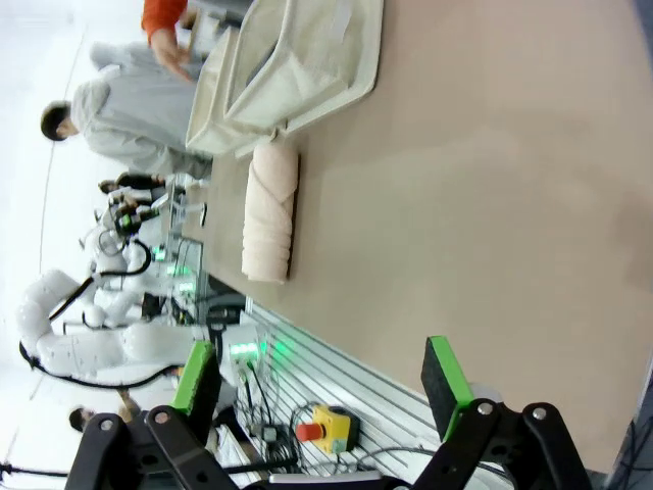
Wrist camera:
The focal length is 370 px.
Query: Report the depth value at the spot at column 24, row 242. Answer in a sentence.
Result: That's 372.9 centimetres.
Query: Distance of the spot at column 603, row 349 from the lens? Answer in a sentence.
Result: The spot at column 603, row 349 sits about 18.3 centimetres away.
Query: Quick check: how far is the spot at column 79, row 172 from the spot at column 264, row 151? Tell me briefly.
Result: approx 493.7 centimetres
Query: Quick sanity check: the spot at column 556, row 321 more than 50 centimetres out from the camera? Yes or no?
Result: No.
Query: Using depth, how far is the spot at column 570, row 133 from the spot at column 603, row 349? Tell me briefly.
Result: 14.7 centimetres or so.
